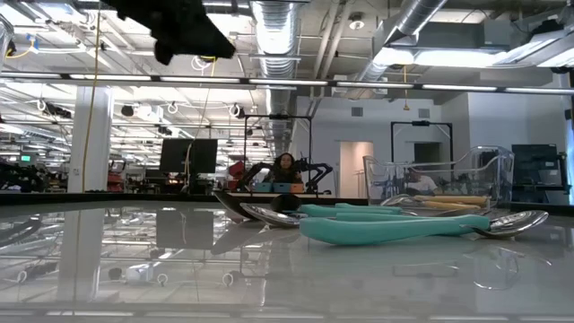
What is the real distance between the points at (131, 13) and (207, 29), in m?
0.09
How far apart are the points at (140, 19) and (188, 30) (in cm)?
5.9
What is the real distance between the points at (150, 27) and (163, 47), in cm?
8.8
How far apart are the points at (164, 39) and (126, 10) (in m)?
0.05
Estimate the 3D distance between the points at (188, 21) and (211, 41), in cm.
4.0
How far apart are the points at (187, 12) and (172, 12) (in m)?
0.04
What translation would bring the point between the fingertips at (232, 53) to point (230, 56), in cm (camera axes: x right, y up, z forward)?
-0.3, -0.3, 0.1
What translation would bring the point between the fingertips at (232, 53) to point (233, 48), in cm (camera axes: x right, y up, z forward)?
0.3, 0.3, -0.7
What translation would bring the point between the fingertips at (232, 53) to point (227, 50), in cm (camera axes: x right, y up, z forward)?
-0.5, -0.1, -1.3
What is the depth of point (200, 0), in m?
0.35
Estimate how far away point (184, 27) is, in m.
0.34
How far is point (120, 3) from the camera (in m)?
0.34
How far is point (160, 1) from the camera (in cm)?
31.2
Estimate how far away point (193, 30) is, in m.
0.37
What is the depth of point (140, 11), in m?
0.35
